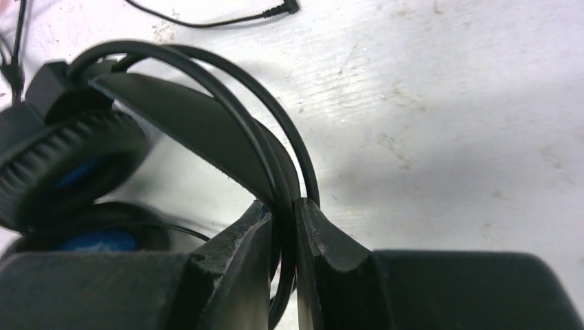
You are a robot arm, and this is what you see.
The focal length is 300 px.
Operator: the depth at pixel <342, 81>?
[A] 0.197 m [B] 0.304 m
Robot: A
Operator: So how far away from us is pixel <126, 87> in this picture?
[A] 0.090 m [B] 0.135 m
Robot: B
Operator: Please report the distance between the lens and pixel <136, 201>.
[A] 0.260 m [B] 1.325 m [C] 0.447 m [D] 0.770 m
Robot: A
Operator: nearer the camera? pixel <76, 92> or pixel <399, 227>
[A] pixel <399, 227> [B] pixel <76, 92>
Robot: B
Operator: depth from camera for pixel <110, 47>
[A] 0.141 m [B] 0.080 m
Robot: A
Operator: What is the depth value of pixel <306, 92>?
[A] 0.205 m [B] 0.326 m
Robot: A
